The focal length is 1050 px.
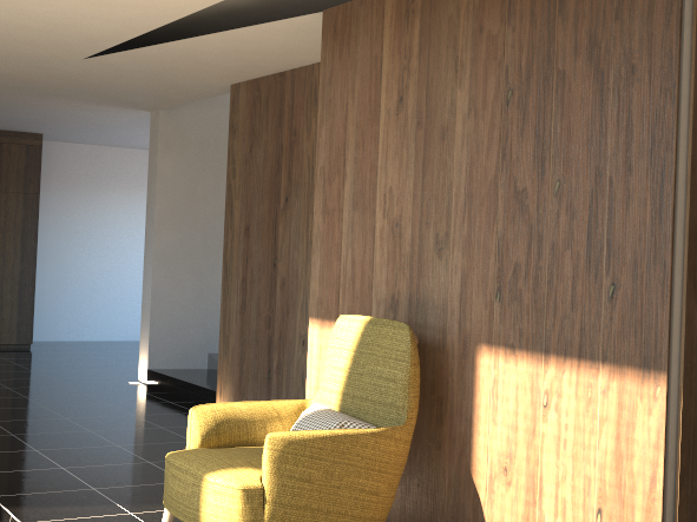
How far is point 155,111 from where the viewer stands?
10201 millimetres

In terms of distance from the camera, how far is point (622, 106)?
152 inches

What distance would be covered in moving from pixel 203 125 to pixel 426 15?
574 centimetres

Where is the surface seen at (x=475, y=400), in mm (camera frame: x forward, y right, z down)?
(4496, 535, 587)

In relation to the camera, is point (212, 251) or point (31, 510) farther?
point (212, 251)

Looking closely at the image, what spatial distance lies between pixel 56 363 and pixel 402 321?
743cm

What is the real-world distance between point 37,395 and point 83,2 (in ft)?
14.8

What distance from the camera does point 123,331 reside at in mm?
14434

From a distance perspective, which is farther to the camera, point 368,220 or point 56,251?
point 56,251

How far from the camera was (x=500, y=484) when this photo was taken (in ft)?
14.3

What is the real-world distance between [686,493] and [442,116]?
1.92m

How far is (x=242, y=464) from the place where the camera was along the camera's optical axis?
4216 millimetres

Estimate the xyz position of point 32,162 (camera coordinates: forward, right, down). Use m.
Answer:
(12.77, -3.94, -1.23)

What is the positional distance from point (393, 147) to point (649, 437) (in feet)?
6.36

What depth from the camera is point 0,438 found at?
277 inches

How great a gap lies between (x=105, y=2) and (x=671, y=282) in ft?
11.3

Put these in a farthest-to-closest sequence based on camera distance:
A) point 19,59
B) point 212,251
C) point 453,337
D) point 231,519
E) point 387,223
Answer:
point 212,251 → point 19,59 → point 387,223 → point 453,337 → point 231,519

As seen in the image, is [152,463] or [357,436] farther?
[152,463]

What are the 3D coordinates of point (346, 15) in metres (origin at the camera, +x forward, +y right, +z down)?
(5.44, -0.01, -1.28)

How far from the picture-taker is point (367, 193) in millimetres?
5226

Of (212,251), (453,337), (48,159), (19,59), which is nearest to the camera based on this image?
(453,337)

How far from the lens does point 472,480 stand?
450 cm

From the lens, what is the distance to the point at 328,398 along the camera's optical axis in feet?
15.9
